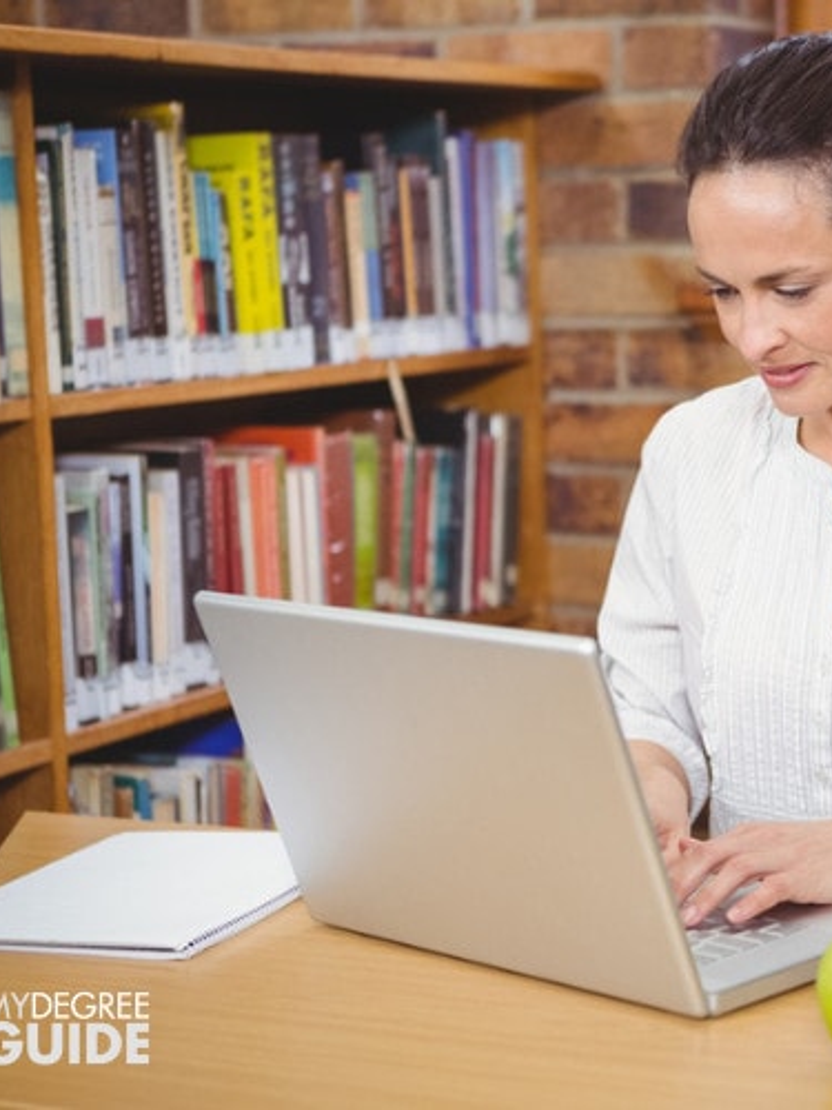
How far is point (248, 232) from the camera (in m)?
2.564
